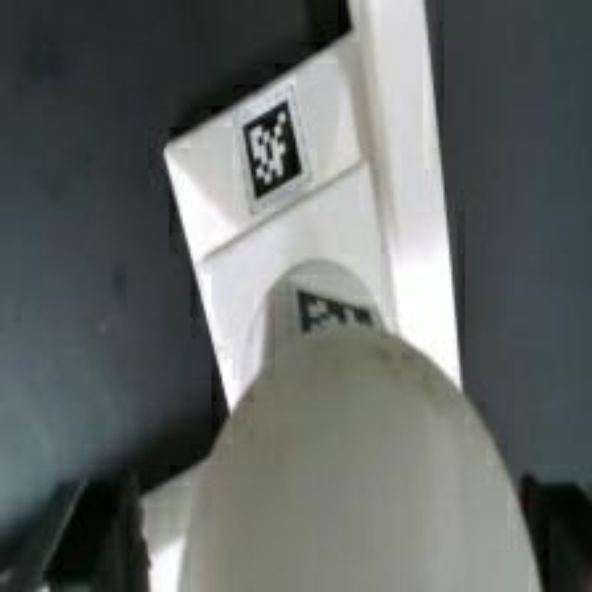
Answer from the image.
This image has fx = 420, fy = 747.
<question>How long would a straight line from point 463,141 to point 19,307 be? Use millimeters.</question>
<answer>212 millimeters</answer>
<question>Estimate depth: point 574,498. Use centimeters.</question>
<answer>7.7 centimeters</answer>
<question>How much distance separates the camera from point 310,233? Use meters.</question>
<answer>0.137 meters</answer>
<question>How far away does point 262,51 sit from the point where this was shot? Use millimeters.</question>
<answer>183 millimeters</answer>
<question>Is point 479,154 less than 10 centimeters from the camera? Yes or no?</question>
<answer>no</answer>
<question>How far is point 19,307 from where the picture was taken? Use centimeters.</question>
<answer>19.0 centimeters</answer>
